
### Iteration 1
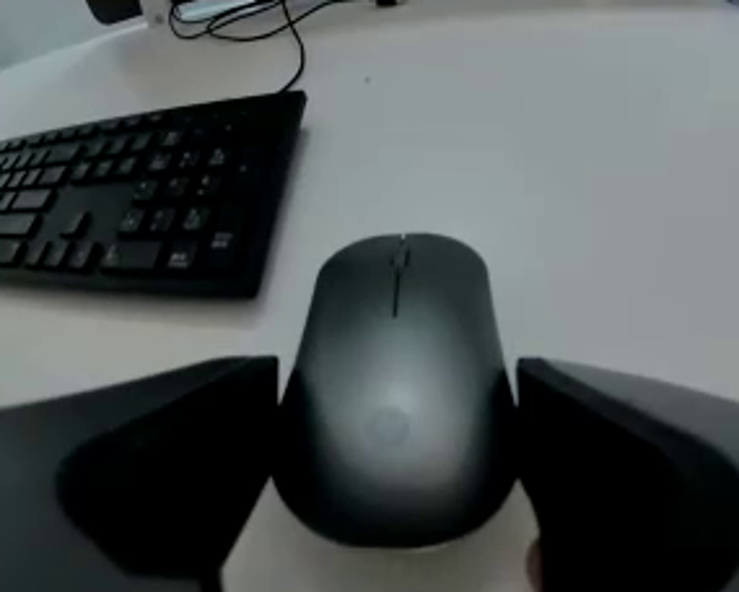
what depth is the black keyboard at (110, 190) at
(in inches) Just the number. 7.6
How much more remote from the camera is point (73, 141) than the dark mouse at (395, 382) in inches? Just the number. 5.1
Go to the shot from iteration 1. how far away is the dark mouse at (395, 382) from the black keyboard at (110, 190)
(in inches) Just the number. 7.6

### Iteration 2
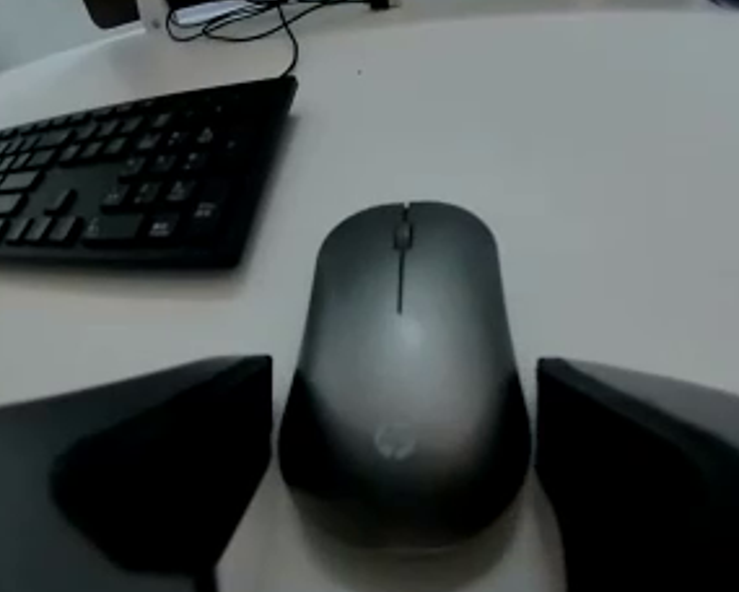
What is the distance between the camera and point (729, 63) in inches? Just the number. 7.4
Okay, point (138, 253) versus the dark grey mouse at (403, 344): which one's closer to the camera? dark grey mouse at (403, 344)
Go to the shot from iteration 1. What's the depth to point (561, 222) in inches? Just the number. 6.4
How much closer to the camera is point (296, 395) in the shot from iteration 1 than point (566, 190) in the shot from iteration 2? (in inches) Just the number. 2.3
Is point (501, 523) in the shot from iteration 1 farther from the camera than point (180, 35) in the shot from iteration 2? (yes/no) No
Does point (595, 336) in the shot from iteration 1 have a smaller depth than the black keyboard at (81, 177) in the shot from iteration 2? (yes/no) Yes
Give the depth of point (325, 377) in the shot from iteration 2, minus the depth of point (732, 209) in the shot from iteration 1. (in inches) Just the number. -1.8
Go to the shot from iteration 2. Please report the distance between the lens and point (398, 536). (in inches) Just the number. 3.4
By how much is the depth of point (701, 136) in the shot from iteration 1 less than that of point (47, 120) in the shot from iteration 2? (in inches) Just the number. 2.5
